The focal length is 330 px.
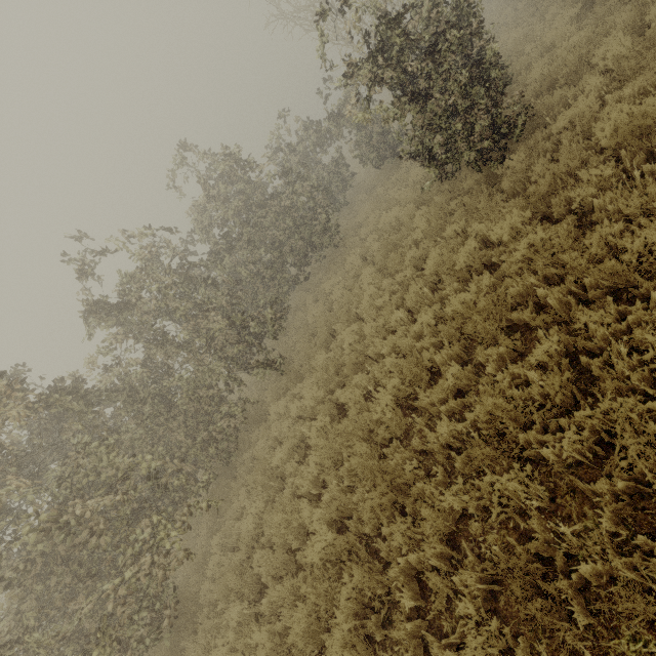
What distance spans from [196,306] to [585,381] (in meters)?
10.2

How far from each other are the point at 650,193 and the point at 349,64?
5.81m

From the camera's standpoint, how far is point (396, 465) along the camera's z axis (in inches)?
203

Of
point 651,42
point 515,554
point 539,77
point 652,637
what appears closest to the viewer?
point 652,637

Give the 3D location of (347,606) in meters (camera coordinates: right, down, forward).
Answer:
(0.26, 3.62, 4.26)

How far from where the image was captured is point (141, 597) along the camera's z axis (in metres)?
7.49

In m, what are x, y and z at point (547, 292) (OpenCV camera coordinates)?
(3.17, -0.51, 4.73)

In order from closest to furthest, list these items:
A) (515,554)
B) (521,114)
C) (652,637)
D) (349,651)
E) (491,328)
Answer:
(652,637)
(515,554)
(349,651)
(491,328)
(521,114)

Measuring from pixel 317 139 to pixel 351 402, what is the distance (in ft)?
43.2

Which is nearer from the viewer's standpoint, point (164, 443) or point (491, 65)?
point (491, 65)

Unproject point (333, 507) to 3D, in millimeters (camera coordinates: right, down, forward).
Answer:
(93, 2965, 5406)

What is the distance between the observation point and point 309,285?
46.9ft

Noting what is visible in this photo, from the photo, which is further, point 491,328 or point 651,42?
point 651,42

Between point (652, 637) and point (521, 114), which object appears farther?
point (521, 114)

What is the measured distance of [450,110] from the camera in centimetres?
704

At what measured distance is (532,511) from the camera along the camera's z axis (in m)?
3.29

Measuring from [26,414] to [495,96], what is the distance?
37.7 feet

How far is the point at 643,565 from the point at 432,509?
6.42ft

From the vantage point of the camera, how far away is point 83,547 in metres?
6.38

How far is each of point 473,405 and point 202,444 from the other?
828 cm

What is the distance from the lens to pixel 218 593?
700 centimetres

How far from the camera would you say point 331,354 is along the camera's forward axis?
895 centimetres

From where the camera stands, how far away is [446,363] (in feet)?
18.6
